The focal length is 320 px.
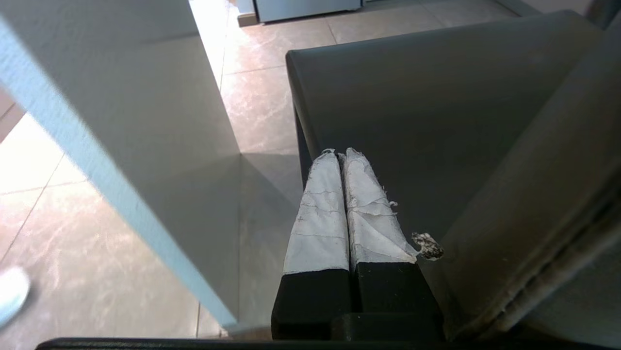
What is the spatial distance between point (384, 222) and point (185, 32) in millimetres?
746

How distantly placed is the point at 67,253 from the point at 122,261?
0.19 metres

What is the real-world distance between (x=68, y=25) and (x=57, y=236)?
3.123 feet

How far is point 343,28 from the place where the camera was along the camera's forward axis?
184.6 cm

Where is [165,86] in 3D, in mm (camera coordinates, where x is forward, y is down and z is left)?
(523, -153, 247)

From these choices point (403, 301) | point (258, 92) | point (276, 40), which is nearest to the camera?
point (403, 301)

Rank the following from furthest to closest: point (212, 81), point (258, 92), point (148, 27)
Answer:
point (258, 92) > point (212, 81) > point (148, 27)

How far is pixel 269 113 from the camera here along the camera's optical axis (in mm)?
1342

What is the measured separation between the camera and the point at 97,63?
1.096ft

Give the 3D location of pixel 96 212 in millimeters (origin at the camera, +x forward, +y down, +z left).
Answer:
(1036, 114, 723)

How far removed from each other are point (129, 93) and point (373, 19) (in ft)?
6.03

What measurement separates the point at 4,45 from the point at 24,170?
4.234 ft

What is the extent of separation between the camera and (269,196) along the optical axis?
1035 mm

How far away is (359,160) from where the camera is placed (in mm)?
125

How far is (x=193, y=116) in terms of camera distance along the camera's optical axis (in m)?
0.66

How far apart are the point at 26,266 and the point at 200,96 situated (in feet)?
2.46

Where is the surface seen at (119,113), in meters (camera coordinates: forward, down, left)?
(0.368, -0.076, 0.229)

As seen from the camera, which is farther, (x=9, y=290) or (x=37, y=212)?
(x=37, y=212)

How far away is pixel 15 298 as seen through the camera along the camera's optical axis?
2.776 ft

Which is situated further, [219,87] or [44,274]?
[219,87]

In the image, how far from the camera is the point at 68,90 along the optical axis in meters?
0.28

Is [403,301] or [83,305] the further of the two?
[83,305]

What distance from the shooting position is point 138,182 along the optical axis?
1.291 ft
